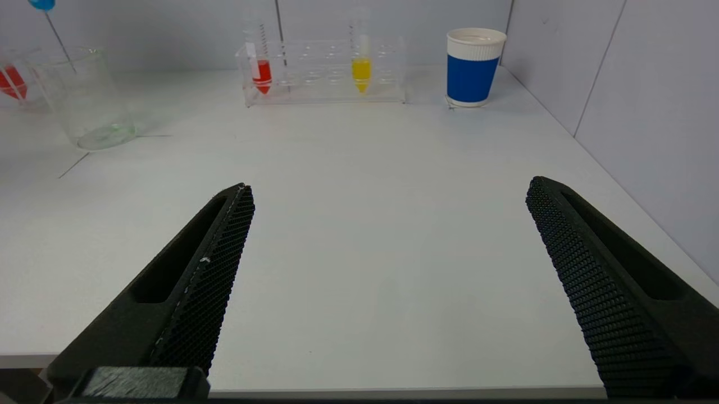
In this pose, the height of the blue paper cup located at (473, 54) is 9 cm.
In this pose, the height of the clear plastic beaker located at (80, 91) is 10 cm.
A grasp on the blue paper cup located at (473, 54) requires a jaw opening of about 6 cm.
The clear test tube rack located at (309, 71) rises 6 cm from the table.
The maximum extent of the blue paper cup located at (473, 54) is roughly 11 cm.
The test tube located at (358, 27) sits 63 cm from the camera.
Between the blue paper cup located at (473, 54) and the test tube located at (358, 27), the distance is 25 cm.
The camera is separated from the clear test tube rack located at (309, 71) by 54 cm.
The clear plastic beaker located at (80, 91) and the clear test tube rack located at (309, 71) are 28 cm apart.
